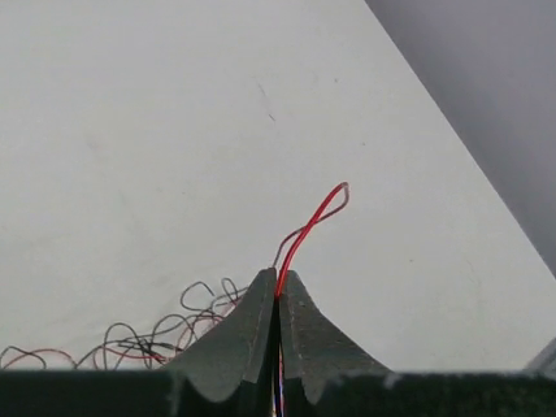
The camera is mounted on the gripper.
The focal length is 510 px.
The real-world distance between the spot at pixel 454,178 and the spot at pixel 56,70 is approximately 52.1 centimetres.
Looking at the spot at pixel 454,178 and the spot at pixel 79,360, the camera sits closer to the spot at pixel 79,360.
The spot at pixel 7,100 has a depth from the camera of 49.3 centimetres.
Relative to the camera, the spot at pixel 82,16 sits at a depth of 57.5 centimetres.
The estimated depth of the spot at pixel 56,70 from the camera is 53.0 centimetres.
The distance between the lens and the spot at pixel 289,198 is 58.0 centimetres.
